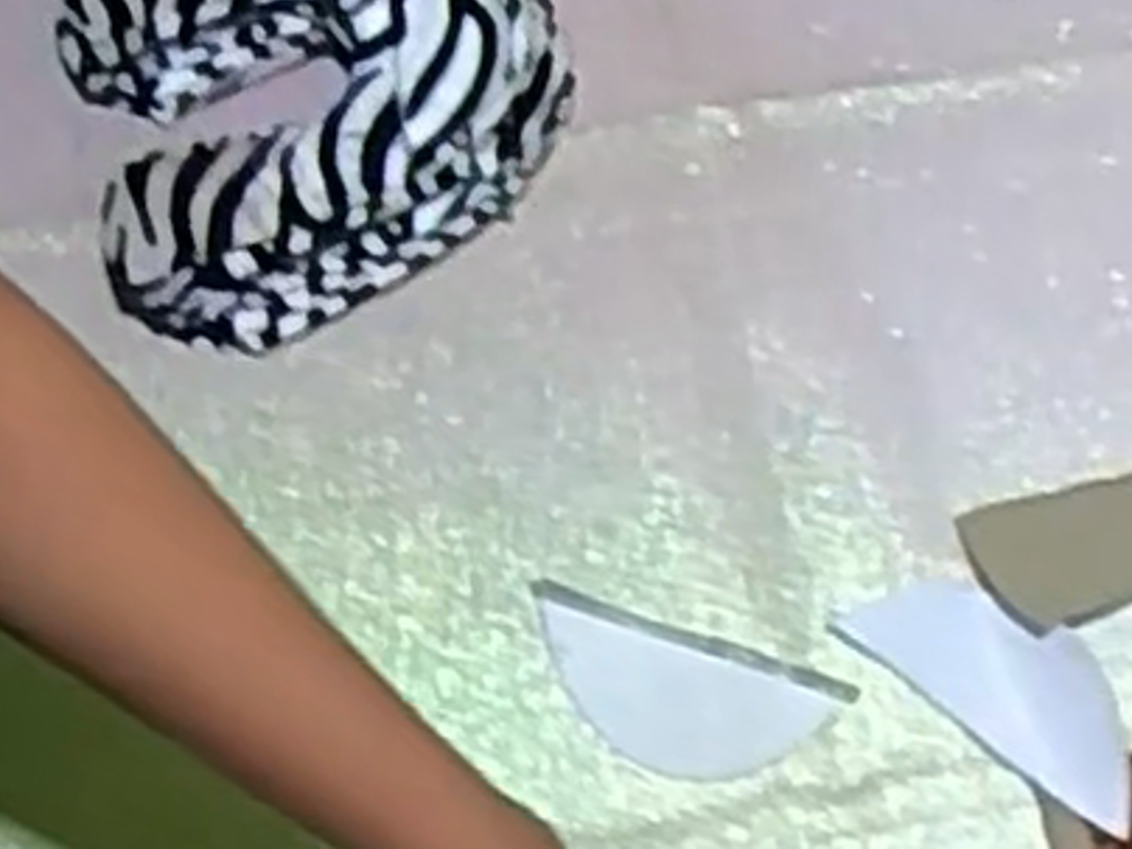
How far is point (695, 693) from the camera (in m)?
0.688
